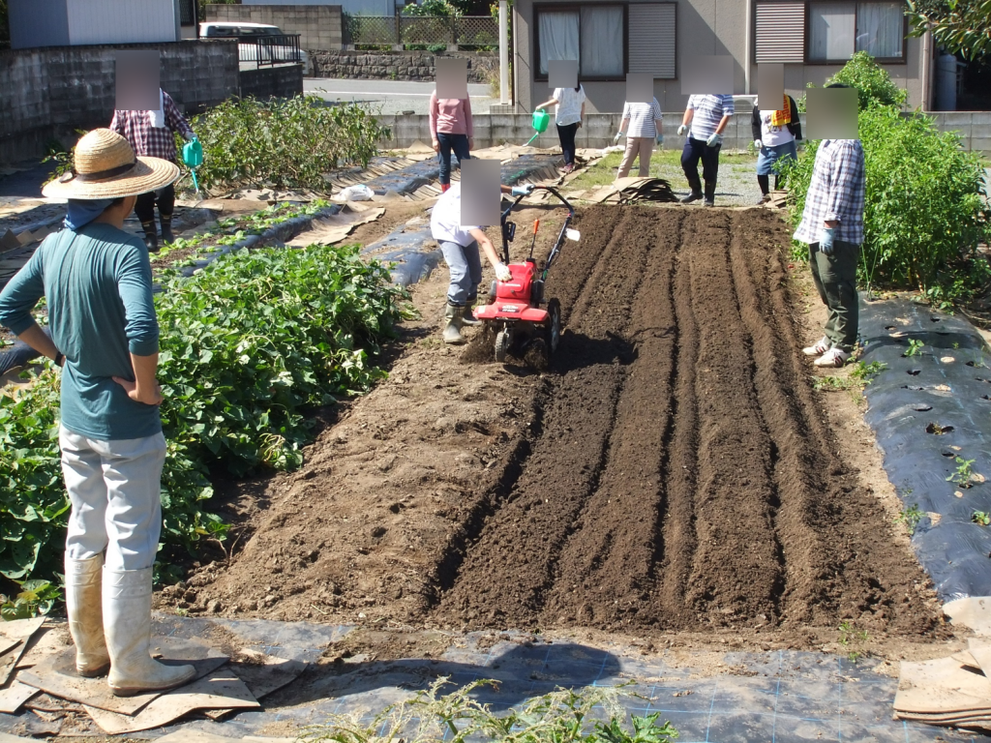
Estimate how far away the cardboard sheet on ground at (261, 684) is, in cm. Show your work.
Opposite edges: (207, 717), (303, 661)
Real size ≈ 40.6 cm
Size in pixels = √((303 − 207)² + (717 − 661)²) = 111 px
Focal length ≈ 1050 px
Depth = focal length × real size ÷ size in pixels = 1050 × 40.6 ÷ 111 = 384.1 cm
